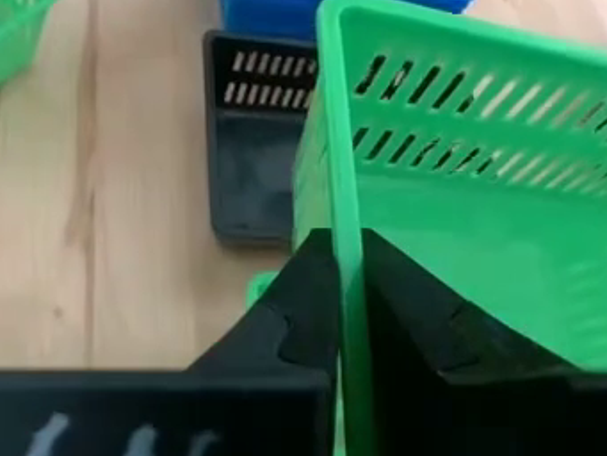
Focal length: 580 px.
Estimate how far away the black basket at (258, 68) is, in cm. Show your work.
True size: about 10.4 cm
Edge pixels: (259, 40), (259, 244)
Size in the image = 244 - 40 = 204 px
Depth = focal length * true size / size in the image = 580 * 10.4 / 204 = 29.6 cm
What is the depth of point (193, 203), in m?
0.30
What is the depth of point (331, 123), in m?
0.11
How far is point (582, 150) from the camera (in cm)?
17.0
